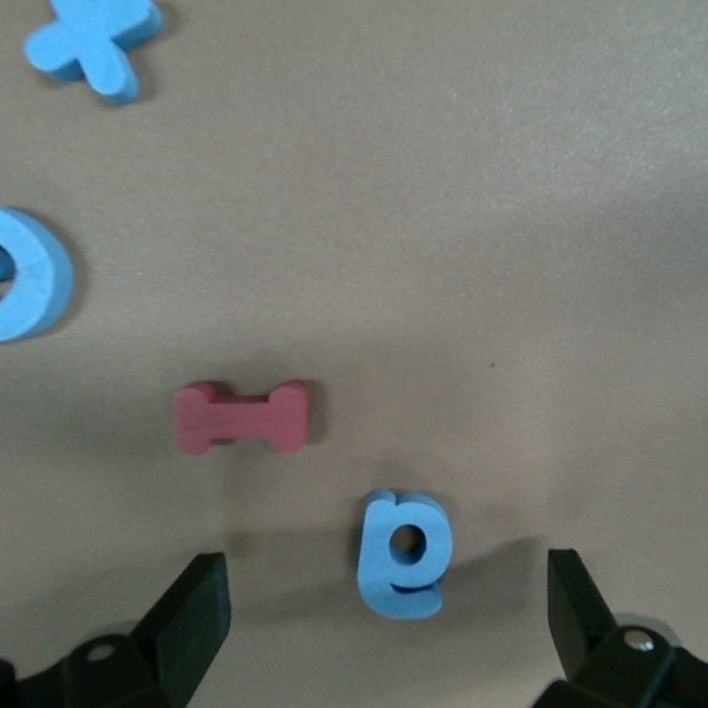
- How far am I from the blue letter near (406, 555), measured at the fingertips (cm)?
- The gap is 1.1 centimeters.
